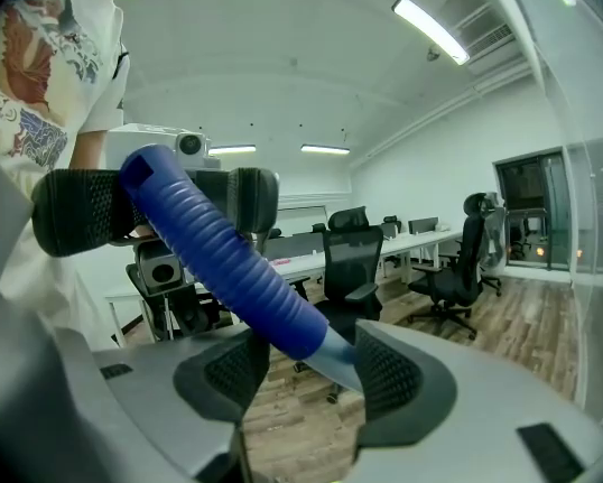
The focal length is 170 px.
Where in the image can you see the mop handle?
(229, 259)

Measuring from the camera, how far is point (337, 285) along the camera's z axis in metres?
1.473

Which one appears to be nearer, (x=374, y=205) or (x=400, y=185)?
(x=400, y=185)

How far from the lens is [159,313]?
3.867ft

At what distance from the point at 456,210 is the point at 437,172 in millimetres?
939

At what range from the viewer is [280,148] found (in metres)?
5.019

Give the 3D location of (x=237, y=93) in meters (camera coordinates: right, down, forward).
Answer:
(-1.290, -2.872, 2.576)

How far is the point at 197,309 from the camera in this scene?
1341mm

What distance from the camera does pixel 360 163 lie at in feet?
16.937

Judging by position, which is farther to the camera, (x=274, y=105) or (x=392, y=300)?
(x=274, y=105)

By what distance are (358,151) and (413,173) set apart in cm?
221.0

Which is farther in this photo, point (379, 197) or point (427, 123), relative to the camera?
point (379, 197)

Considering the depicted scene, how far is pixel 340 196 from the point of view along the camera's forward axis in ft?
19.270

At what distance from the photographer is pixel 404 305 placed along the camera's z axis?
2114mm

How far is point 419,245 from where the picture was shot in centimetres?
196.4

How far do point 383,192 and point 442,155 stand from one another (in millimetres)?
1988

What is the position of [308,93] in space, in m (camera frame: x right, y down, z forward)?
(0.116, -3.023, 2.801)

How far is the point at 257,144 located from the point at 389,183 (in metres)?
4.104
